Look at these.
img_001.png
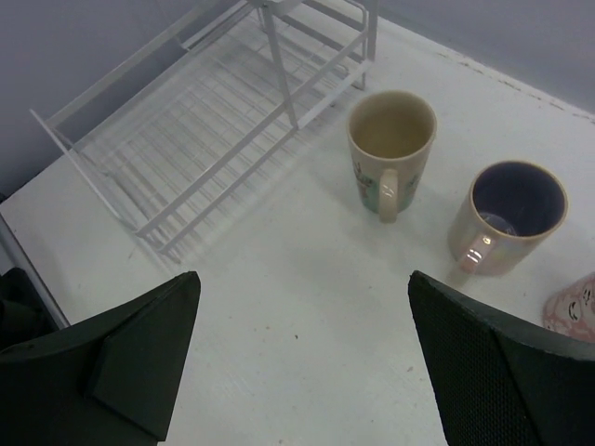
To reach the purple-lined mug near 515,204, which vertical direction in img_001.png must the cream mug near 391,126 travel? down
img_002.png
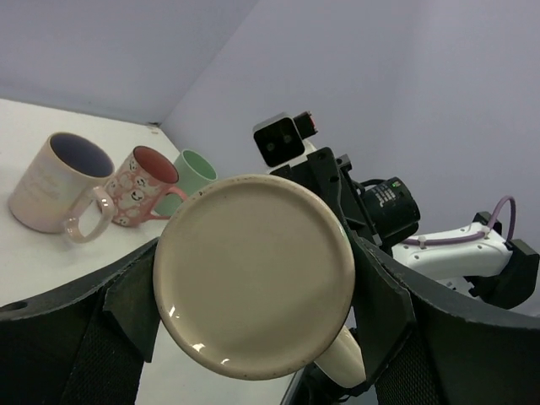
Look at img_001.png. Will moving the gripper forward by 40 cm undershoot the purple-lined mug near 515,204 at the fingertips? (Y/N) N
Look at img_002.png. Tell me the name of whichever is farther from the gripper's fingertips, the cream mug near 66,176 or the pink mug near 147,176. pink mug
